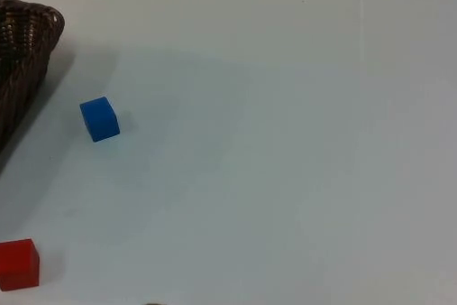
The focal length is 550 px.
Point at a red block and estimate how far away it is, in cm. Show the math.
Pixel: (15, 263)
Edges: (12, 241), (19, 289)
Size in pixels = sqrt((19 - 12)**2 + (289 - 241)**2) = 49 px
Physical size ~ 3.8 cm
Depth = focal length * physical size / size in pixels = 550 * 3.8 / 49 = 42.7 cm
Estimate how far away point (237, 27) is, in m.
0.672
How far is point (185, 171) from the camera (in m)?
0.520
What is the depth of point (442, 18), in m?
0.669
